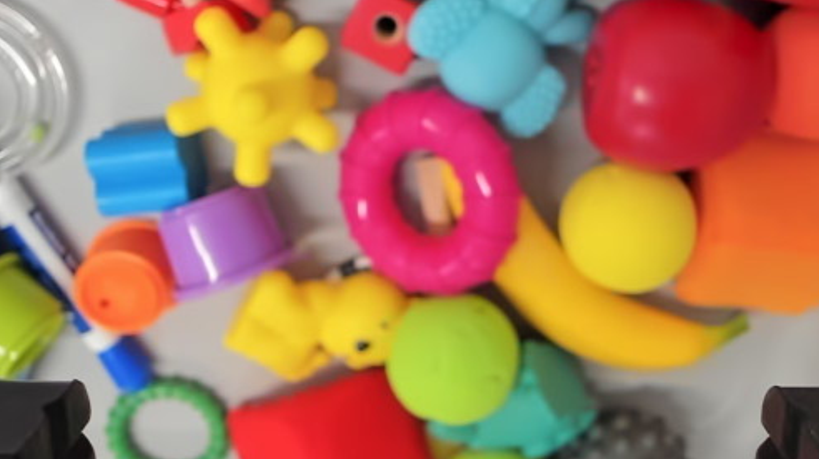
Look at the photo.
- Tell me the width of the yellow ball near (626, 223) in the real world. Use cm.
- Approximately 6.0 centimeters.
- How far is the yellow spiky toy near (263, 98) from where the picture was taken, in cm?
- Approximately 34.1 centimeters.
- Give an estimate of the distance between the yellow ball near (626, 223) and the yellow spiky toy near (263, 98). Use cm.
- Approximately 16.3 centimeters.
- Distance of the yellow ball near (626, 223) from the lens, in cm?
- Approximately 36.8 centimeters.
